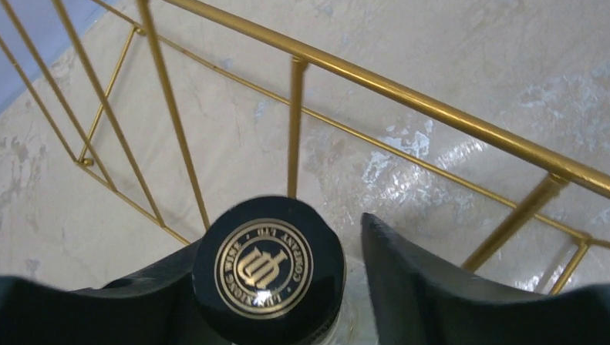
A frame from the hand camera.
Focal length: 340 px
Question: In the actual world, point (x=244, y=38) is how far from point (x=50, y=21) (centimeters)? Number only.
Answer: 31.5

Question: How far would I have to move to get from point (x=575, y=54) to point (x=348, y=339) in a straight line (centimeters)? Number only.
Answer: 30.1

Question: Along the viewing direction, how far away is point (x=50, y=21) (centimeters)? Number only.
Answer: 47.0

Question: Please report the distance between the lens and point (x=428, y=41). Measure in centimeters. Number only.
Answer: 29.6

